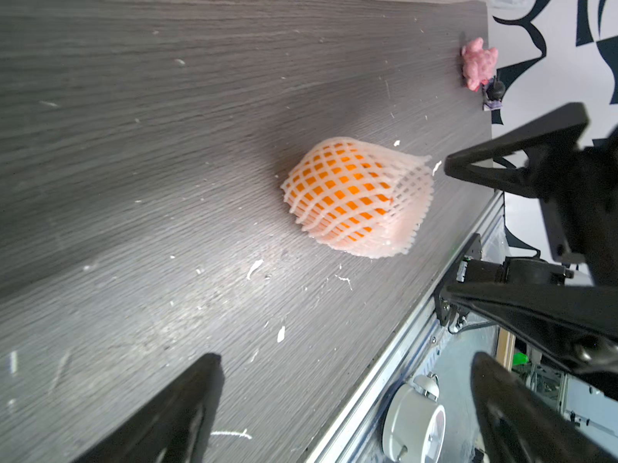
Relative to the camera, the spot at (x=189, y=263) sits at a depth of 165 mm.
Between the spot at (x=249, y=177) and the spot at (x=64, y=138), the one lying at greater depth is the spot at (x=249, y=177).
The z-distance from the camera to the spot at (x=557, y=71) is 444 mm.
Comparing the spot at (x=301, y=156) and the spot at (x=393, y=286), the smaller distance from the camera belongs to the spot at (x=301, y=156).
